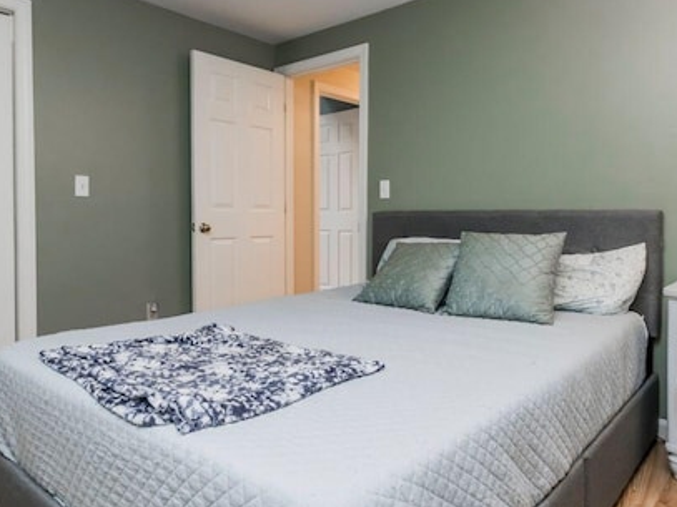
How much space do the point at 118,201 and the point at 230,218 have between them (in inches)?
27.9

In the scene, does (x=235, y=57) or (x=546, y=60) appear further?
(x=235, y=57)

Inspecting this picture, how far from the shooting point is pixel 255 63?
3.91 meters

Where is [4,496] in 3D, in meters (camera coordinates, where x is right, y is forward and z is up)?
(-0.88, 1.49, -0.64)

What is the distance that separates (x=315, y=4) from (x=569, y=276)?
7.18 feet

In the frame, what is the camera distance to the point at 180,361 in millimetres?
1507

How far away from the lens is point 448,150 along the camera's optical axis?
9.89 feet

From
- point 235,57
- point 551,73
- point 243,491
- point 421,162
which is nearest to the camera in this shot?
point 243,491

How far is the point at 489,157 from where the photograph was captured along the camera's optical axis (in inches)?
112

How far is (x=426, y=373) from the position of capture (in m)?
1.40

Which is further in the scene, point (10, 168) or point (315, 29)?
point (315, 29)

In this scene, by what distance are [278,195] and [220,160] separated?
1.83ft

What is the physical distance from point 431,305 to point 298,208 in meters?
2.26

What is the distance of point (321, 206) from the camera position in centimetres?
537

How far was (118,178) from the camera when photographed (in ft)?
10.5

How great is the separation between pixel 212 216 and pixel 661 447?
2.75 m

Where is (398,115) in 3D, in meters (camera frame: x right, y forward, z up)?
(0.37, 3.23, 0.85)

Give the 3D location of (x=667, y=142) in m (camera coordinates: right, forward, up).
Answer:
(1.44, 2.25, 0.49)

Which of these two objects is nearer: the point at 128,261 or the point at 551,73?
the point at 551,73

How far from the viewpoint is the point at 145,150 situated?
3324 millimetres

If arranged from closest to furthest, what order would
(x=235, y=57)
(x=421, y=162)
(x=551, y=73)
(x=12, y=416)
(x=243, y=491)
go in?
(x=243, y=491), (x=12, y=416), (x=551, y=73), (x=421, y=162), (x=235, y=57)

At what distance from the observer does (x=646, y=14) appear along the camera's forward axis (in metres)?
2.28

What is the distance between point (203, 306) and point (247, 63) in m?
1.75
